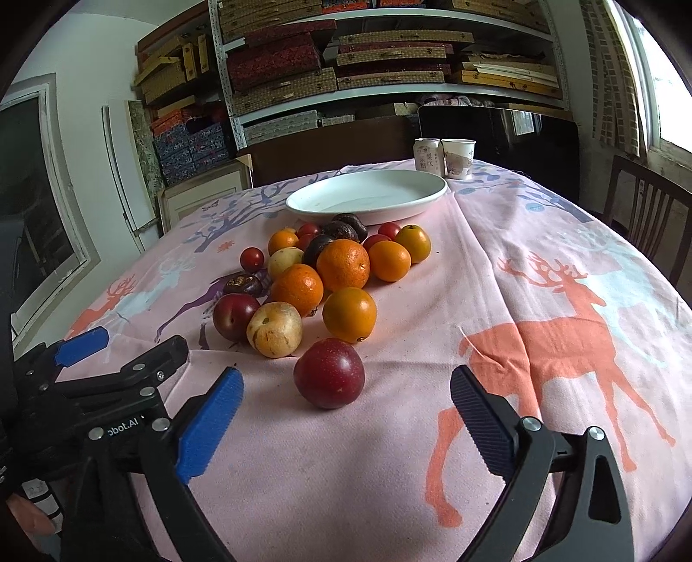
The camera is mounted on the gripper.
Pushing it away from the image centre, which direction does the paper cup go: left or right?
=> right
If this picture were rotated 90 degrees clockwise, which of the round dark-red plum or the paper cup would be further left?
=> the round dark-red plum
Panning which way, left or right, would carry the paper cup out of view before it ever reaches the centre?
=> left
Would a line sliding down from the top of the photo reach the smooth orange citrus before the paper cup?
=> no
